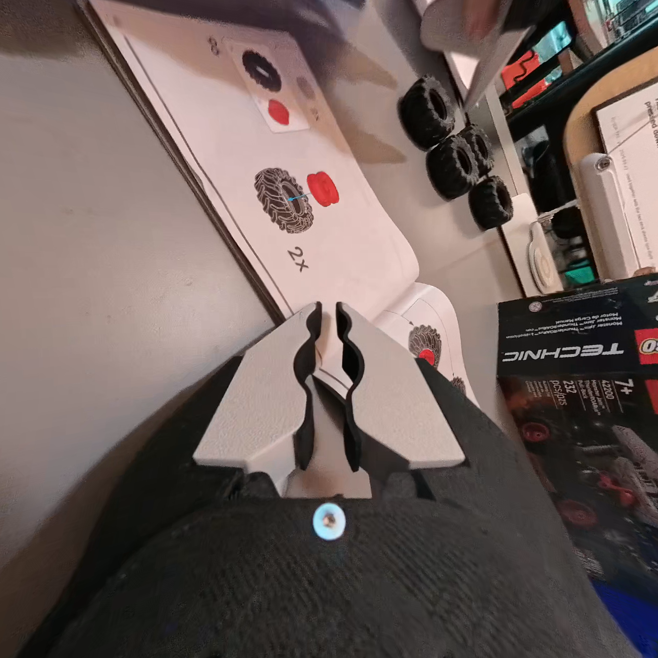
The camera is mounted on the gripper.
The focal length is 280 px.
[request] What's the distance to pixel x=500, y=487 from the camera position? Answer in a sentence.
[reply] Its depth is about 5.8 cm.
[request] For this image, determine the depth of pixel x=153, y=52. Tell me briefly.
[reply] Close to 13.3 cm.
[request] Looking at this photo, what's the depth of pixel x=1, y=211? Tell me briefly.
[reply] Depth: 9.6 cm.
